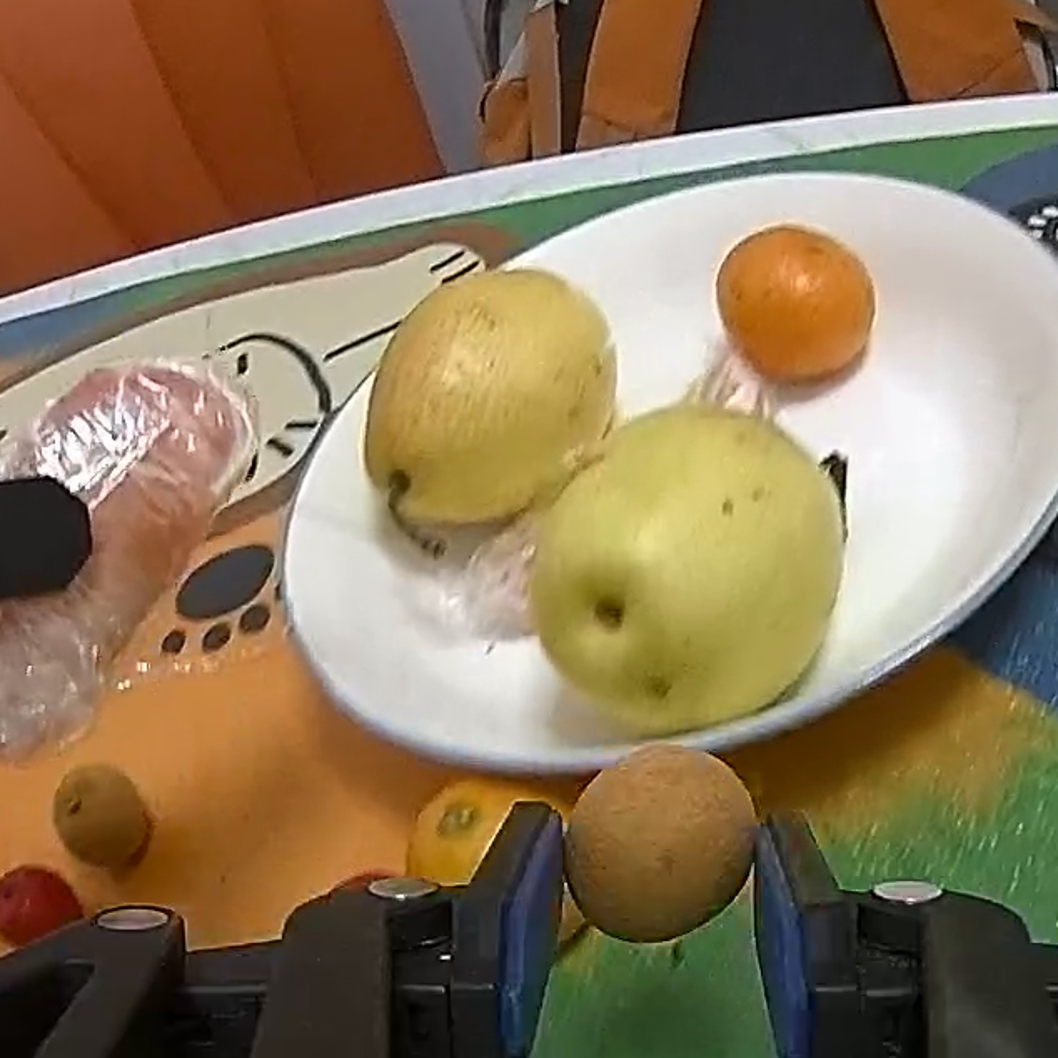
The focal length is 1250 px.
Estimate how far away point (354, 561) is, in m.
0.316
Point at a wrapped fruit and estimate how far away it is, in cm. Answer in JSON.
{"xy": [130, 504], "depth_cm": 19.2}
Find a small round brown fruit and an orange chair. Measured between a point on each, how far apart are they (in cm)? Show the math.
Small round brown fruit: at (659, 841), depth ~ 13.4 cm
Orange chair: at (164, 54), depth ~ 104.6 cm
Difference in the image plane ~ 67.8 cm
Depth difference = 104.6 - 13.4 = 91.2 cm
Distance = sqrt(difference in the image plane**2 + depth difference**2) = sqrt(67.8**2 + 91.2**2) = 113.6 cm
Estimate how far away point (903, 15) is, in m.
0.625
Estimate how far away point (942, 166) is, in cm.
41.7
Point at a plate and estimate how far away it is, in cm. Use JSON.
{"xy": [998, 371], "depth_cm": 29.7}
